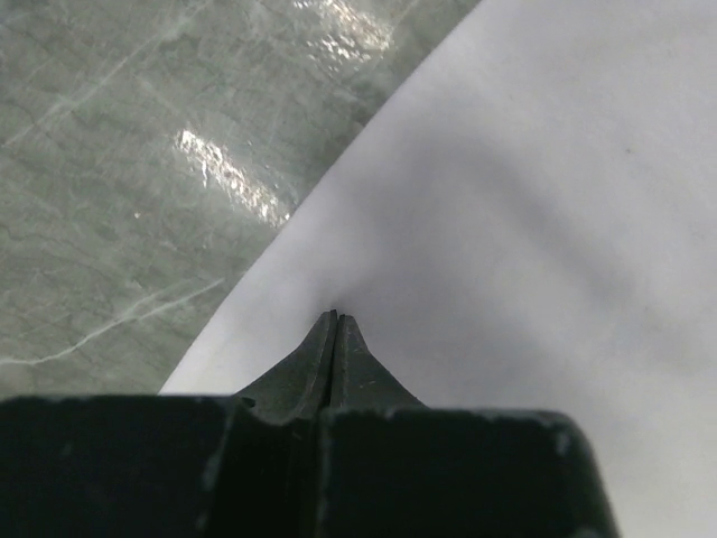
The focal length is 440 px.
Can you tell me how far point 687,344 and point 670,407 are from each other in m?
0.027

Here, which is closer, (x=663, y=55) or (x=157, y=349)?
(x=663, y=55)

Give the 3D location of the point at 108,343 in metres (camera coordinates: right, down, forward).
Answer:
(-0.092, 0.026, 0.160)

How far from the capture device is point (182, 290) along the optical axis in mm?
152

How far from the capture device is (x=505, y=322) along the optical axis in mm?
155

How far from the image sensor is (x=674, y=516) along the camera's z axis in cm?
18.6

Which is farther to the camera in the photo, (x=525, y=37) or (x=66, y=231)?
(x=66, y=231)

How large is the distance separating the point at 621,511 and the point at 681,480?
0.028 metres

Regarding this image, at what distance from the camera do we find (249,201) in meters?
0.140

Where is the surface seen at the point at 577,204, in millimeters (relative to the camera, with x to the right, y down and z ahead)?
(70, -21, 139)

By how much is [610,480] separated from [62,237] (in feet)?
0.753

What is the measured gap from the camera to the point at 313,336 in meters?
0.119

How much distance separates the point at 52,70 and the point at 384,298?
0.402ft

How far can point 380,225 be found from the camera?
0.468 feet

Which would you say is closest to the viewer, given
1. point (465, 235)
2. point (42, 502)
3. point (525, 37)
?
point (42, 502)

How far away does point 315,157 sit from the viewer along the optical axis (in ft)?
0.443

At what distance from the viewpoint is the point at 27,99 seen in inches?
5.11

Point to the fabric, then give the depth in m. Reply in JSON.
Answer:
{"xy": [538, 202], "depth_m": 0.139}
